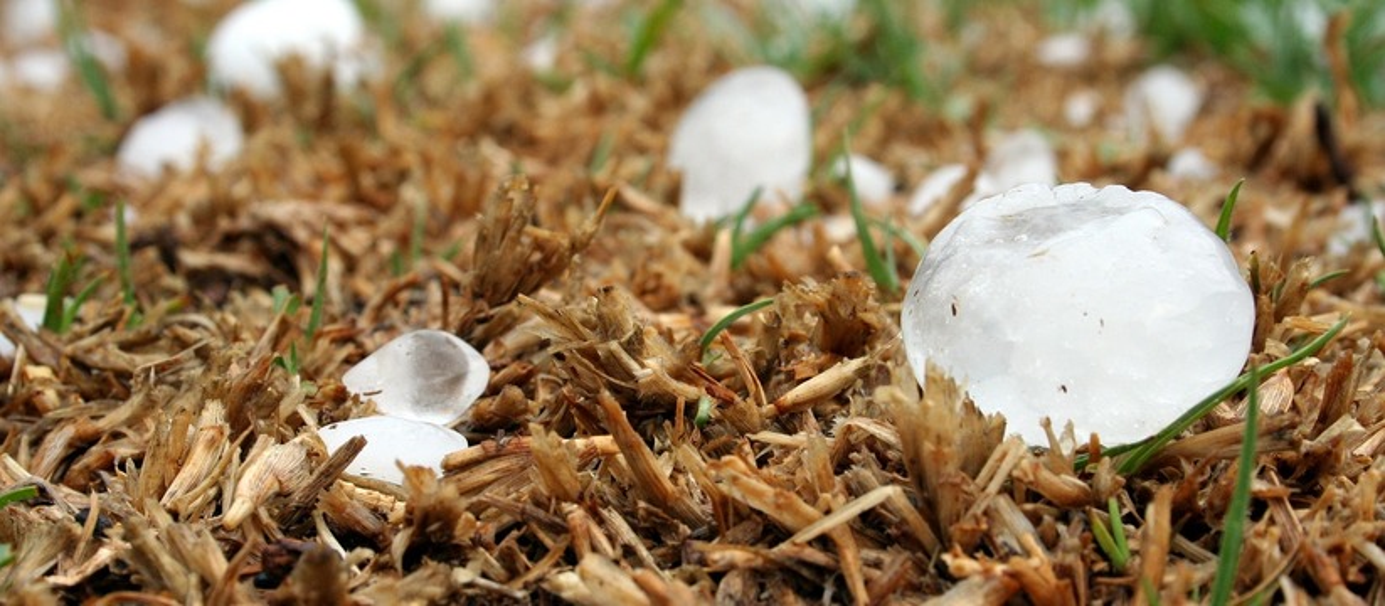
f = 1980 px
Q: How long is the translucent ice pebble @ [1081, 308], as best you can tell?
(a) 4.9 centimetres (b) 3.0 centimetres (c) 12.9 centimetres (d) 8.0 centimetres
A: b
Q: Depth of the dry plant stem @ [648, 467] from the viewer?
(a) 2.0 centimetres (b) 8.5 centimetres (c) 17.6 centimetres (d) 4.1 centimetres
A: c
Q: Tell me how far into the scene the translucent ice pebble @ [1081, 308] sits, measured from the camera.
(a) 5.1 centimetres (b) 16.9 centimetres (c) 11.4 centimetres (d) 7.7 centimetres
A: b
